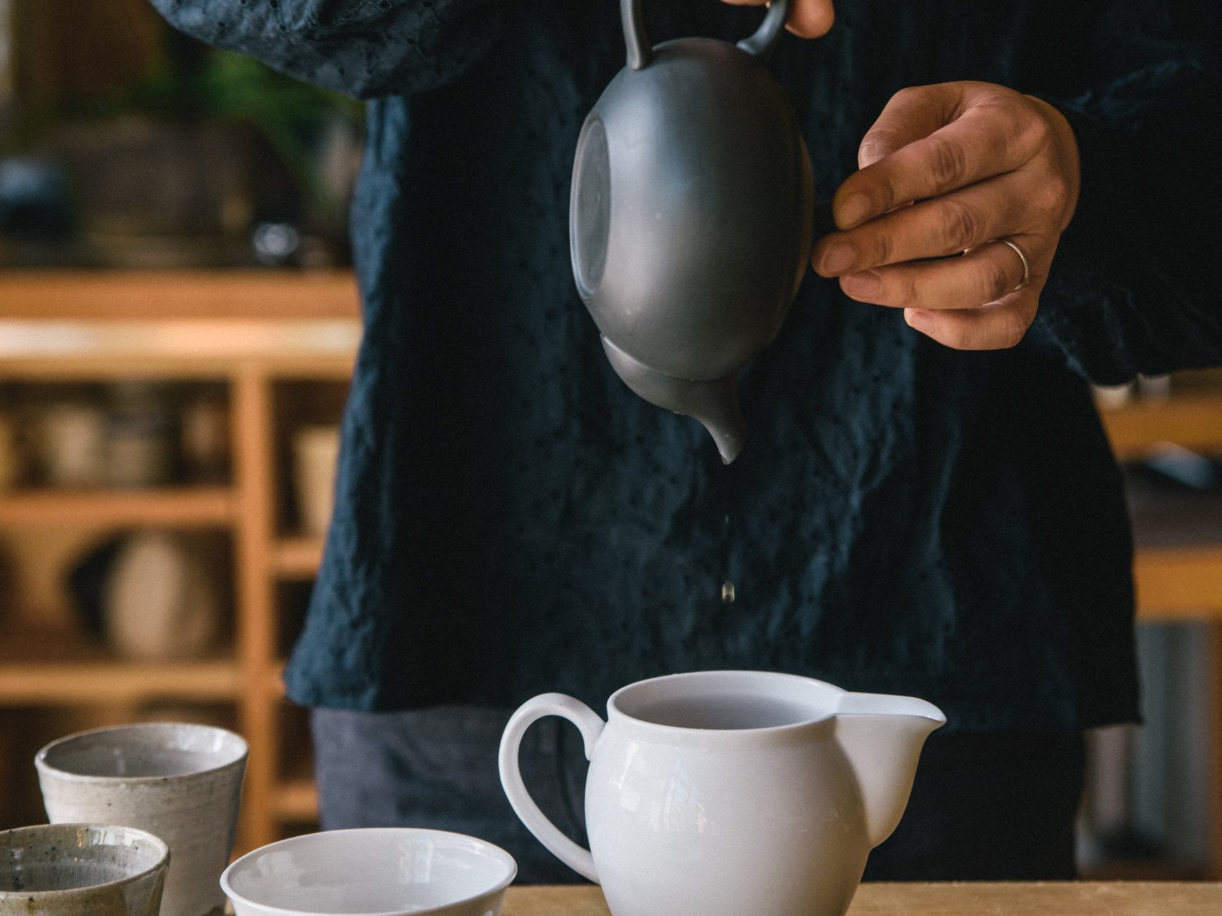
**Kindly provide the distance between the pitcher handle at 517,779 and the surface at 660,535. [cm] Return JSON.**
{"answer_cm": 20.1}

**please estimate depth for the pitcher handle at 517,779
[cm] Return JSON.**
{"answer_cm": 79.1}

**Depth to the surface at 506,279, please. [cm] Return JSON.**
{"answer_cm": 97.6}

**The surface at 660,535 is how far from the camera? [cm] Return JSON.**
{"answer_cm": 96.9}

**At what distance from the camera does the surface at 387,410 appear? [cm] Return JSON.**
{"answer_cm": 95.2}

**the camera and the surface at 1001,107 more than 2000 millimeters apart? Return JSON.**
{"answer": false}

